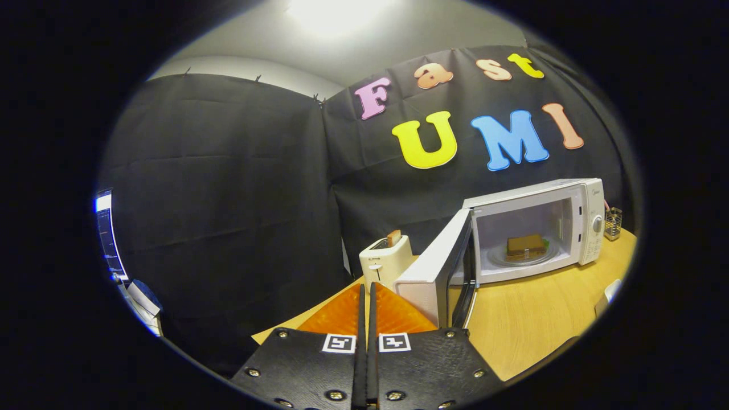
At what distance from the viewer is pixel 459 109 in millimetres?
715

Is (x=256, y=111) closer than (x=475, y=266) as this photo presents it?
No

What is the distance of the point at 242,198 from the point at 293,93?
3.088 ft

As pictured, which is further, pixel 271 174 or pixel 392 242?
pixel 271 174

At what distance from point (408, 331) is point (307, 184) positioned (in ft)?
3.37

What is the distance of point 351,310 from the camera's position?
103mm

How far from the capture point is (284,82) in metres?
1.38

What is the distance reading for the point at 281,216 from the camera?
851 mm

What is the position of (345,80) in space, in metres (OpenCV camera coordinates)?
(-0.360, -2.279, 2.112)

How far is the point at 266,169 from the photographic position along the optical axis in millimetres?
808

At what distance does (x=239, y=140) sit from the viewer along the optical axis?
682 millimetres

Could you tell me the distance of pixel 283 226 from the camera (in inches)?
33.52

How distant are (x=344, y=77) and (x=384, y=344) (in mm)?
3085

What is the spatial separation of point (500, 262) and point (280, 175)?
101.8cm

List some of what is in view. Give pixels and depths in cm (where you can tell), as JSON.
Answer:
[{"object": "food", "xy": [526, 246], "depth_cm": 36.8}, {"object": "door", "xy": [435, 273]}, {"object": "table", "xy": [535, 324]}, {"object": "microwave", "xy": [575, 193]}, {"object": "small wire holder", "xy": [613, 222]}, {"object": "toaster", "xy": [386, 258], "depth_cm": 50.5}]

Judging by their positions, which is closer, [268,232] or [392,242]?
[392,242]

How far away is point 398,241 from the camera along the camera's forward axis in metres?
0.58

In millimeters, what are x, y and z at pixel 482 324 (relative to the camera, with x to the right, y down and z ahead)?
(217, 245, 242)
